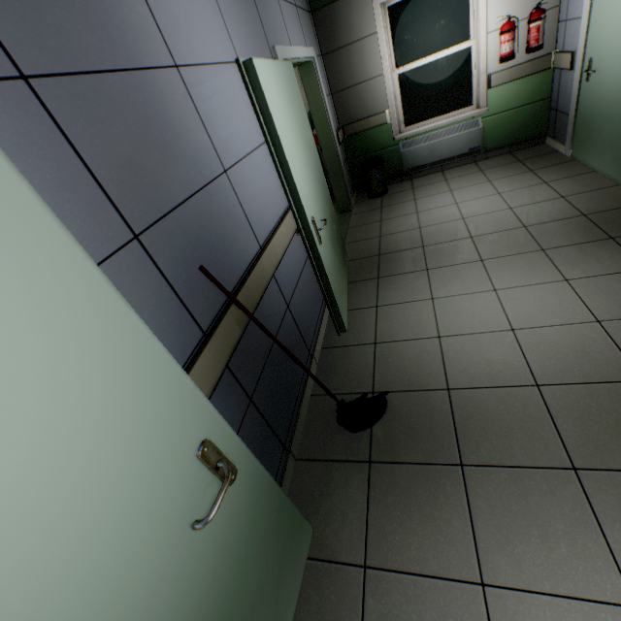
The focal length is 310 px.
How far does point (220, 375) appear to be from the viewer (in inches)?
54.3

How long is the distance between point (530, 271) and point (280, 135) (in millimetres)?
2339

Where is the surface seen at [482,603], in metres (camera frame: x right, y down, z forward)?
(0.70, 1.19, 1.27)

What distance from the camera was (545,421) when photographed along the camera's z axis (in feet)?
5.64

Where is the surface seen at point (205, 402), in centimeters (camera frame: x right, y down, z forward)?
(-34, 30, 101)

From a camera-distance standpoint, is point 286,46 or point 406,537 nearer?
point 406,537

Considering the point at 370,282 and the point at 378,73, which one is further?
the point at 378,73

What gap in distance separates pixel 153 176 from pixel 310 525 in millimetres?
1805

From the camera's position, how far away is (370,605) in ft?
4.49

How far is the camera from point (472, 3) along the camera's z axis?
411 cm

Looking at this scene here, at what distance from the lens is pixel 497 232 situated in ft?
10.8

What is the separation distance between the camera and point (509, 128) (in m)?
4.74

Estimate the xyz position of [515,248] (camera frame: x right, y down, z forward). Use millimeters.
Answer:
(1975, -593, 2988)

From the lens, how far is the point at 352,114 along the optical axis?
16.5ft

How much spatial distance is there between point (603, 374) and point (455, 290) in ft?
3.93

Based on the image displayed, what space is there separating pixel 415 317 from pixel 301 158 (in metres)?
1.60

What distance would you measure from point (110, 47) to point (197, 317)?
1.04 meters

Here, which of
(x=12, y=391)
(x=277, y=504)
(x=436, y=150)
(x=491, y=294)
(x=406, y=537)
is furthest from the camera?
(x=436, y=150)

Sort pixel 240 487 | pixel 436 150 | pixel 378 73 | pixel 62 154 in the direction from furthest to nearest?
1. pixel 436 150
2. pixel 378 73
3. pixel 240 487
4. pixel 62 154

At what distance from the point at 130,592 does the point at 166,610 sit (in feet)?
0.51

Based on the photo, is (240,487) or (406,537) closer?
(240,487)

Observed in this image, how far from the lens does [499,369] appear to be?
206 centimetres

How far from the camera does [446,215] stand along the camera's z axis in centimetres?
396
